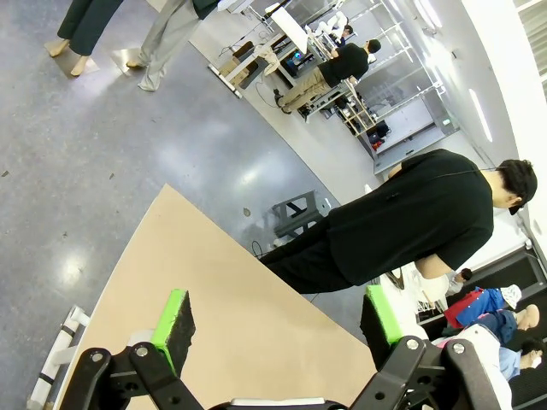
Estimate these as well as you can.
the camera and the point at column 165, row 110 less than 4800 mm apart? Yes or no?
Yes.
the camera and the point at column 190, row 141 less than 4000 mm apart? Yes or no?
Yes.
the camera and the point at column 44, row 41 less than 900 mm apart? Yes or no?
No.
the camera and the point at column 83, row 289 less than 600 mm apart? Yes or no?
No.
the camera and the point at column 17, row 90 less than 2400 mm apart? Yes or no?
Yes.
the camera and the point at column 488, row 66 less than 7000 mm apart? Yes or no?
Yes.
